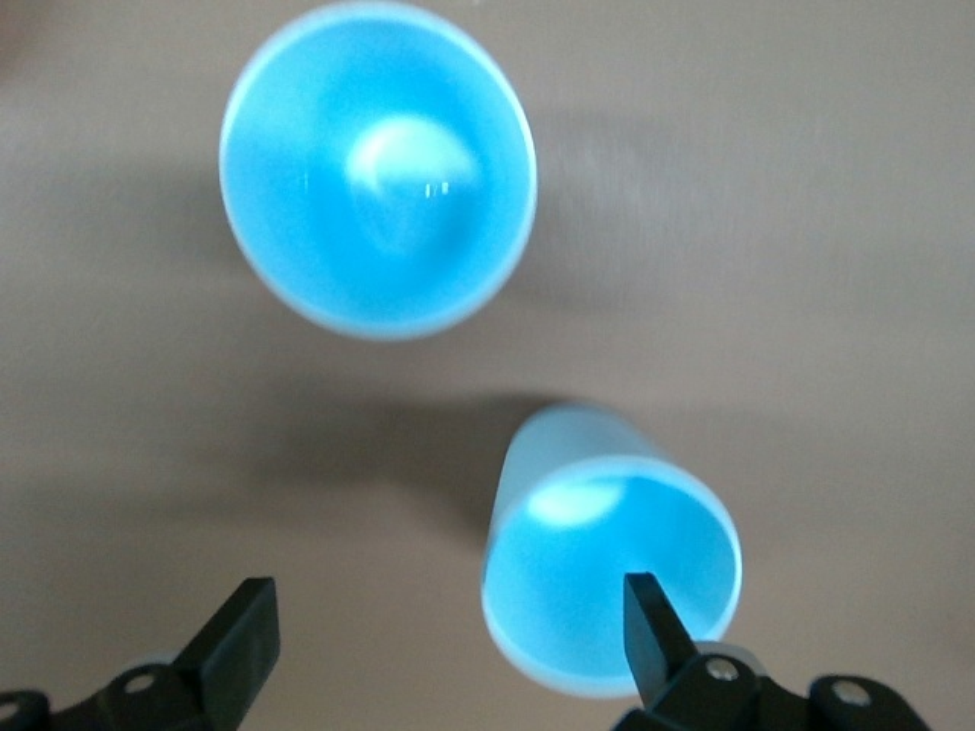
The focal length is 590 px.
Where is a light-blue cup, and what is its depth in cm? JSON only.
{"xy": [381, 175], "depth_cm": 22.8}
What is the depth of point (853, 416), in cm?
25.5
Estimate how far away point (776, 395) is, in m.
0.252
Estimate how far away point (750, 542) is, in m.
0.270
